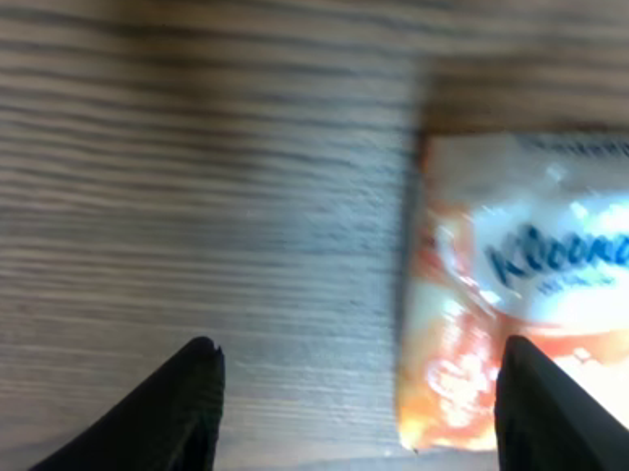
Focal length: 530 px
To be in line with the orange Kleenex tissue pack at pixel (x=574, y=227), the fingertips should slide 37 mm right.
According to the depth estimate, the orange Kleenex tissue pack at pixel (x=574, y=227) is 86 mm from the camera.
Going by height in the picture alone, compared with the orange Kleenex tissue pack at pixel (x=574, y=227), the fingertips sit lower.
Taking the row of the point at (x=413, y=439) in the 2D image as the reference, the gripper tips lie above it.
